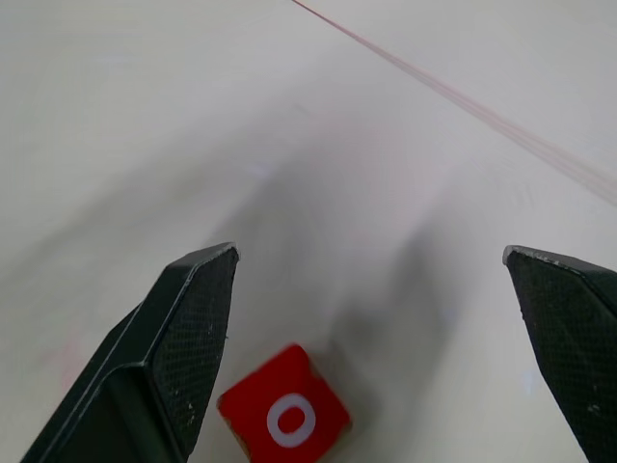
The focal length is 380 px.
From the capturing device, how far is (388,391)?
5.12 inches

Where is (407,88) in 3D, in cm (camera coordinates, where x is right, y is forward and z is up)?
(5.6, 20.4, 7.7)

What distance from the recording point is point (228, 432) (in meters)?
0.114

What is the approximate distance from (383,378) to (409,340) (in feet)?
0.058

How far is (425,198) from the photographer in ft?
0.559

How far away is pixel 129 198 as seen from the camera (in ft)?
0.497

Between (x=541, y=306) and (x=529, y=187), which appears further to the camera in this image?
(x=529, y=187)

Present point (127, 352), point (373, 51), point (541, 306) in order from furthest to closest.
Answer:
point (373, 51) > point (541, 306) > point (127, 352)

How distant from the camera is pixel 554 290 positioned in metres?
0.080

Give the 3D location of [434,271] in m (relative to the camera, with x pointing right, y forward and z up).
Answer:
(0.053, 0.154, -0.016)

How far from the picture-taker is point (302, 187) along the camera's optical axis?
0.164 m

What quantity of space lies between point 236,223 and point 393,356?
78 mm

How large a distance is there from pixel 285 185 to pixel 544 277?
0.105 metres

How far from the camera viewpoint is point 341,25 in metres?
0.221

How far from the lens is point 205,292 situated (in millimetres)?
80

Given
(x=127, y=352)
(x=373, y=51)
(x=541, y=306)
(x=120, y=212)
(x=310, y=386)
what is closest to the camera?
(x=127, y=352)

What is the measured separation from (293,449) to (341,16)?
0.225 metres

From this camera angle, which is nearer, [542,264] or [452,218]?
[542,264]

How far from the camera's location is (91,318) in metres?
0.128

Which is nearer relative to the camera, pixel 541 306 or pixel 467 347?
pixel 541 306

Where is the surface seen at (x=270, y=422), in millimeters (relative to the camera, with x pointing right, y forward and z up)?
(-10, 110, -56)

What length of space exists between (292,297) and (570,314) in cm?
8.7

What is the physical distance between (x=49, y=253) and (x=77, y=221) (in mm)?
15
